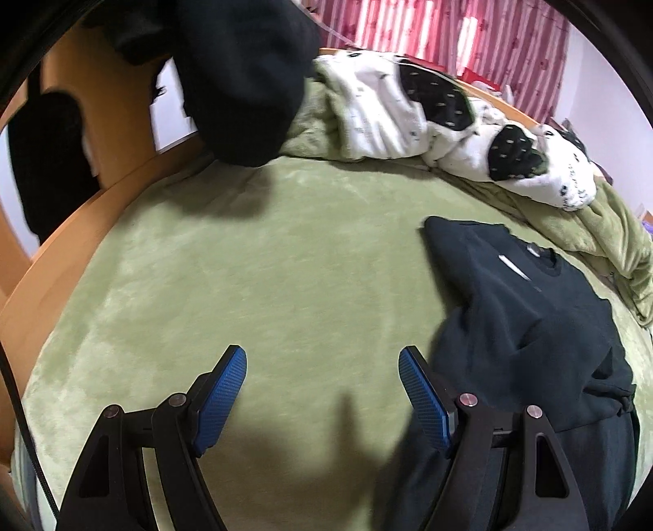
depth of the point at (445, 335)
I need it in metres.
~0.188 metres
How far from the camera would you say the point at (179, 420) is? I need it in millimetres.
~62 millimetres
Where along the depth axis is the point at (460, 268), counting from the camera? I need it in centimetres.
~22.4 centimetres
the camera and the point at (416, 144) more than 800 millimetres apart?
No
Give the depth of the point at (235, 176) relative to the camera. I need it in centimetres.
~34.3 centimetres
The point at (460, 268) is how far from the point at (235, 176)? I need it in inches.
~13.1 inches
